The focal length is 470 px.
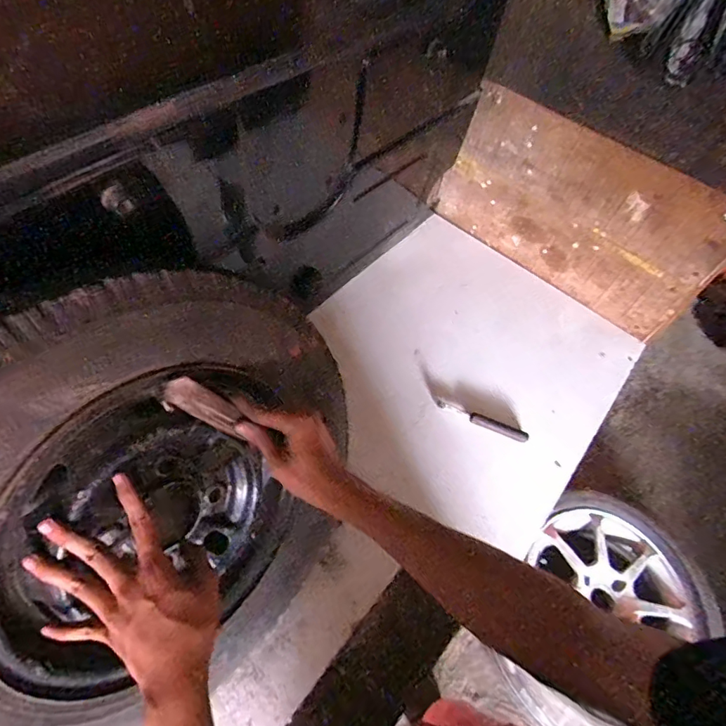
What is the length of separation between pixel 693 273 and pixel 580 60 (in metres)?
0.427

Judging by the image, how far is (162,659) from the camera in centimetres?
39.6

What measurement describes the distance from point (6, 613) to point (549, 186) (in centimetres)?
100.7

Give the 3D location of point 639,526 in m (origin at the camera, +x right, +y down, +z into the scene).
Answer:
(0.713, 0.410, 1.305)

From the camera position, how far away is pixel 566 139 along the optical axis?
0.826 meters

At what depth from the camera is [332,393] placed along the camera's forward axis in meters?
0.593

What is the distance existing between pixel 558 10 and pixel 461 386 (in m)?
0.656

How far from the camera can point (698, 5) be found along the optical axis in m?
0.546

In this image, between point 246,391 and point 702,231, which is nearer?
point 246,391

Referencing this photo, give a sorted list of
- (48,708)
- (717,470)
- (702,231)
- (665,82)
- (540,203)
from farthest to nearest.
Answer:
(717,470)
(540,203)
(702,231)
(665,82)
(48,708)

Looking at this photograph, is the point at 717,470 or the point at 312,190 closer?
the point at 312,190

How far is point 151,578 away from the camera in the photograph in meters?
0.421

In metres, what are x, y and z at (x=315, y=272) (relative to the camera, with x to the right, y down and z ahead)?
(-0.088, -0.169, 0.833)

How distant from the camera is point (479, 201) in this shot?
1.032 m

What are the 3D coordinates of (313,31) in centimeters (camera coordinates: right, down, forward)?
(-6.6, -44.3, 57.1)

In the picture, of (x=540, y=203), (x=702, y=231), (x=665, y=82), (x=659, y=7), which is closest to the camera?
(x=659, y=7)

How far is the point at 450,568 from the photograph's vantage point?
0.480m

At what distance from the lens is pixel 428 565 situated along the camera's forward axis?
19.00 inches

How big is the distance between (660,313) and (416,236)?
0.520 m

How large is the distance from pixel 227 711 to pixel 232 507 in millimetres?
267

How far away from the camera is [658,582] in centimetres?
125.4

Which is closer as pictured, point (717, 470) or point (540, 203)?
point (540, 203)

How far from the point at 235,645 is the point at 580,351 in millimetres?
807
